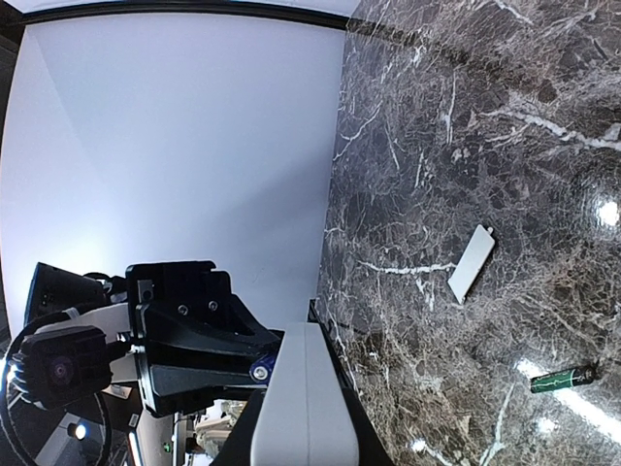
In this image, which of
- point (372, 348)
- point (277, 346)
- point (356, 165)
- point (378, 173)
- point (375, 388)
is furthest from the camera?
point (356, 165)

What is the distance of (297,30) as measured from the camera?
0.725 m

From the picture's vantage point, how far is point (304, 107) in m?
0.754

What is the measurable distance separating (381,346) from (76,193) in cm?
79.4

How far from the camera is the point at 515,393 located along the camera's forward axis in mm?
166

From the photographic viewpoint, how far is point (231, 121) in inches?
29.20

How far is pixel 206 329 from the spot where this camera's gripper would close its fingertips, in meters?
0.081

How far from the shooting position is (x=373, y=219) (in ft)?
1.521

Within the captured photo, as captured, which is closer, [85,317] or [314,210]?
[85,317]

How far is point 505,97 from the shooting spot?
0.657 feet

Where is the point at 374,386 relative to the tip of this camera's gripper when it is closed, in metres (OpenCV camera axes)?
(0.093, 0.144, 0.295)

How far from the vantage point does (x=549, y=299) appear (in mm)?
154

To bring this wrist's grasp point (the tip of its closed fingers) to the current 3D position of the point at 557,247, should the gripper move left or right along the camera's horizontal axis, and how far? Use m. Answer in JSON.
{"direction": "right", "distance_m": 0.148}

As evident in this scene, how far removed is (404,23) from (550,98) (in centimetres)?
29.8

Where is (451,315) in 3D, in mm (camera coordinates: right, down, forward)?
(126, 68, 255)

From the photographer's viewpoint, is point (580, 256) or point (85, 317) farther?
point (85, 317)

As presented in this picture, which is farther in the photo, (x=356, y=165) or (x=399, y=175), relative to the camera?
(x=356, y=165)

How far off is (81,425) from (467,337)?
4.088 meters

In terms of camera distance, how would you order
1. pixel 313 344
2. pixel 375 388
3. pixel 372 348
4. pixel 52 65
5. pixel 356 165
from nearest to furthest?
pixel 313 344
pixel 375 388
pixel 372 348
pixel 356 165
pixel 52 65

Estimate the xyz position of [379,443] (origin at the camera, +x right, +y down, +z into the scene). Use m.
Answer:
(0.017, 0.047, 0.063)

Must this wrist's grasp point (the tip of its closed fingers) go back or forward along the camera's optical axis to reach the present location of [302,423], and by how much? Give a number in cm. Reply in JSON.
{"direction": "back", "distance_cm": 3.1}

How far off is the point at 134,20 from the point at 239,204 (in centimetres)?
56.9

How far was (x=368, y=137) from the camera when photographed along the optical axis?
19.99 inches

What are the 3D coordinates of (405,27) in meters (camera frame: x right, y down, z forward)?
(0.140, -0.277, 0.374)

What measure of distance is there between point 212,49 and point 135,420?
1.052 m

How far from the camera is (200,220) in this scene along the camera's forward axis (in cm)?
77.0

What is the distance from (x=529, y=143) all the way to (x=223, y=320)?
0.228m
